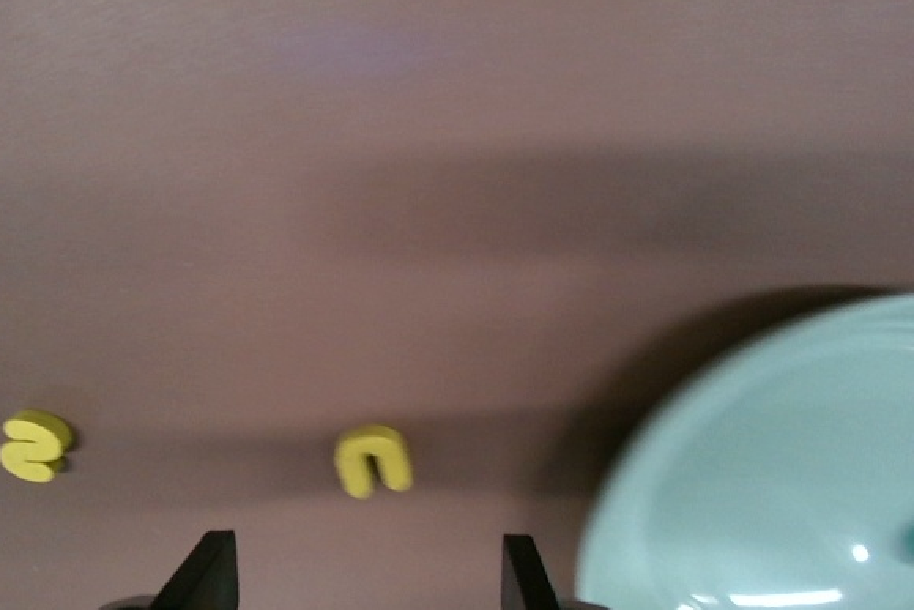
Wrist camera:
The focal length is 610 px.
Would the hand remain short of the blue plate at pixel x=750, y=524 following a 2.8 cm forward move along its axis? Yes.
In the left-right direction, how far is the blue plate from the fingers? From here, 13.9 cm right.
